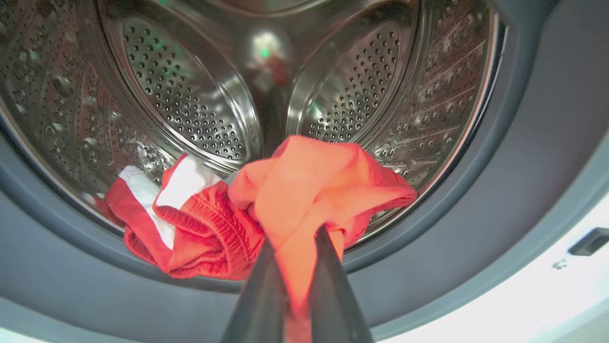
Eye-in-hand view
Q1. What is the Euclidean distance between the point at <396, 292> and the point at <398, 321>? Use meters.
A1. 0.019 meters

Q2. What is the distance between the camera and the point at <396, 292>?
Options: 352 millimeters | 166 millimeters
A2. 166 millimeters

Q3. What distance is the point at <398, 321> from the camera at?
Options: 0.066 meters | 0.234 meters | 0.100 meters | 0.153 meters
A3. 0.153 meters

